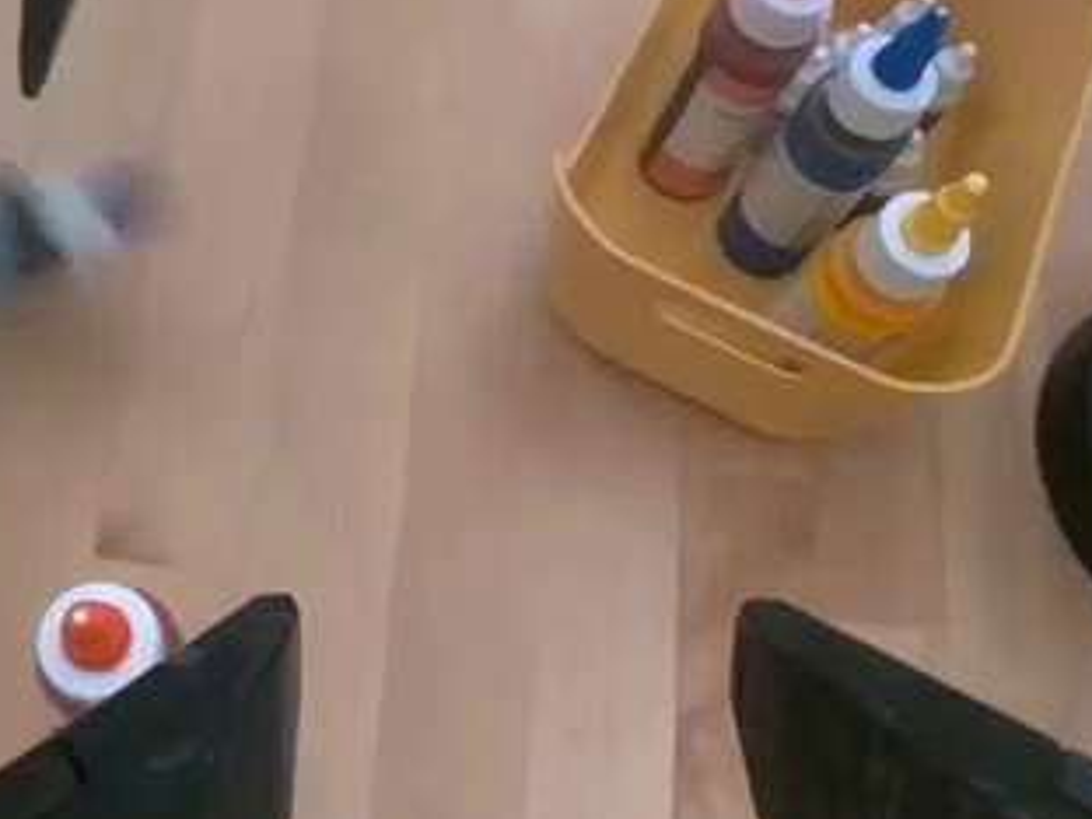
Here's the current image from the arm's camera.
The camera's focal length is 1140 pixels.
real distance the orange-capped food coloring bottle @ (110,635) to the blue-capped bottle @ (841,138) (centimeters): 25.7
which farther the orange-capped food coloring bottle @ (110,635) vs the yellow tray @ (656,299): yellow tray
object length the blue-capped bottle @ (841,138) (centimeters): 10.7
